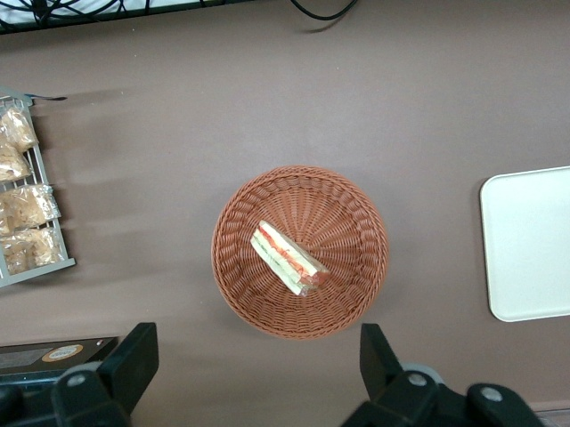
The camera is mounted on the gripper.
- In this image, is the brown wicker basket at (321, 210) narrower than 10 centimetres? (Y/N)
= N.
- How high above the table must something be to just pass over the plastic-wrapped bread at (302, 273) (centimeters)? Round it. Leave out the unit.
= 13
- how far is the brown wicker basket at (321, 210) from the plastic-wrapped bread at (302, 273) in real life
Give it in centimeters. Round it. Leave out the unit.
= 14
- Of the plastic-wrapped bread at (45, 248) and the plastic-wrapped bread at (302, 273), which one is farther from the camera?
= plastic-wrapped bread at (45, 248)
